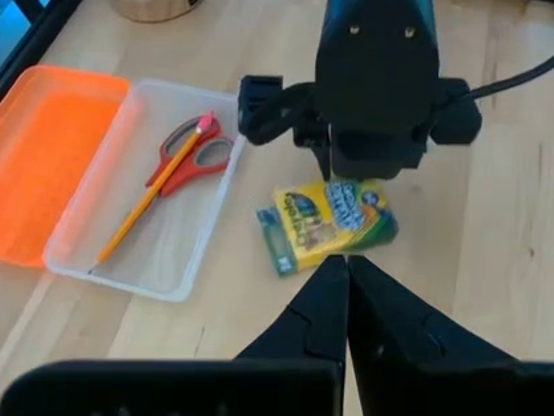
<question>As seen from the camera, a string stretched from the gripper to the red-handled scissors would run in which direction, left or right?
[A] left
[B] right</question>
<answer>A</answer>
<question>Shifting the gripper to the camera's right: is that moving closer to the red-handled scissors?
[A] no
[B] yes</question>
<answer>A</answer>
